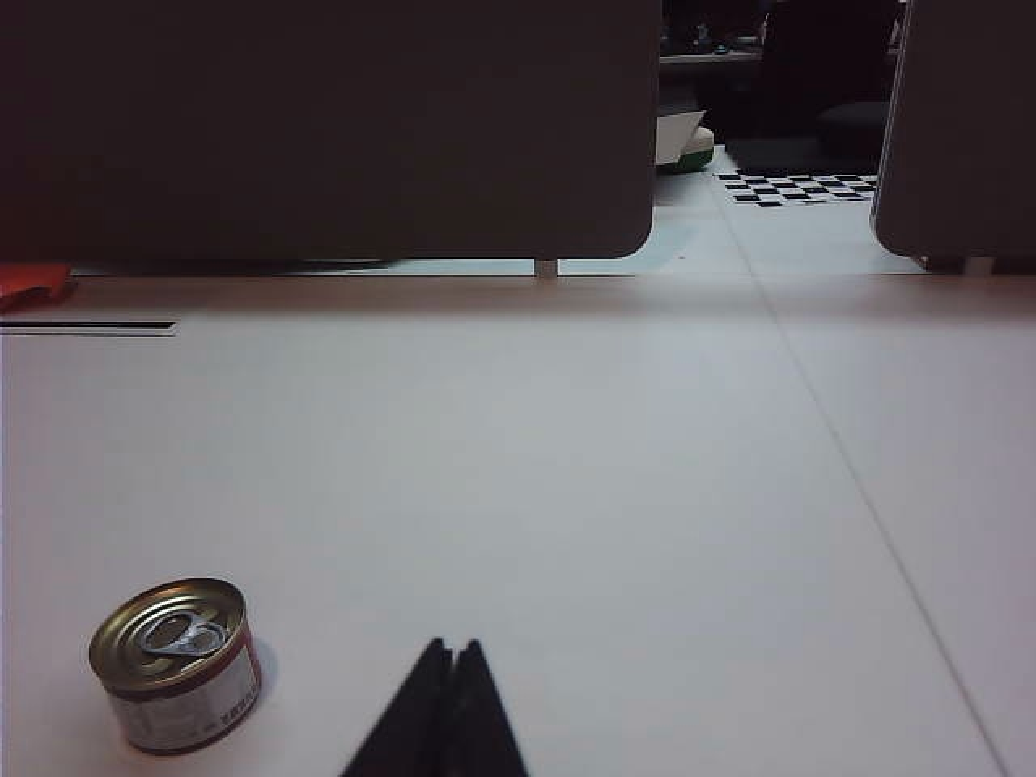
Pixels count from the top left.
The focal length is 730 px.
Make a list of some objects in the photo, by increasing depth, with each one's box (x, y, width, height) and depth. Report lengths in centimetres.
- small tin can: [89, 578, 172, 176], 26.2 cm
- orange plastic object: [0, 264, 71, 47], 69.6 cm
- black white checkerboard: [715, 172, 162, 35], 101.5 cm
- black office chair: [756, 0, 144, 136], 274.6 cm

